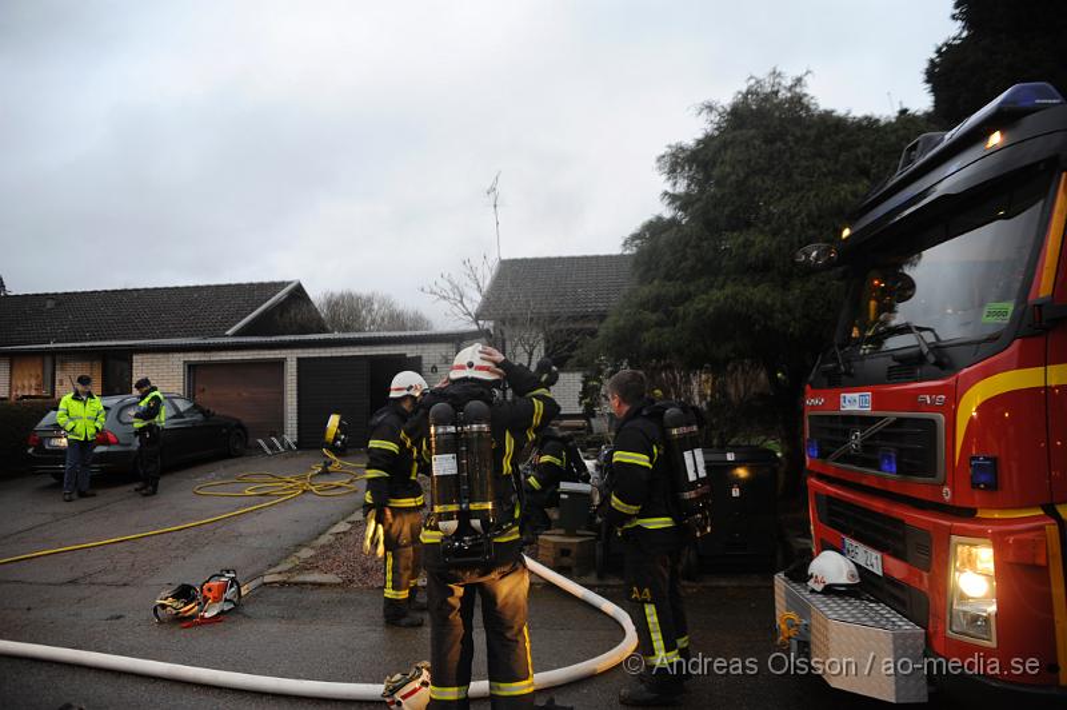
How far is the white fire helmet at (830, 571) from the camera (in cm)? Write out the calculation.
Edges: (807, 572), (858, 573)
Real span ≈ 26.6 cm
Span in the image = √((858 - 807)² + (573 - 572)²) = 51 px
Focal length ≈ 620 px
Depth = focal length · real span / span in the image = 620 · 26.6 / 51 = 323.4 cm
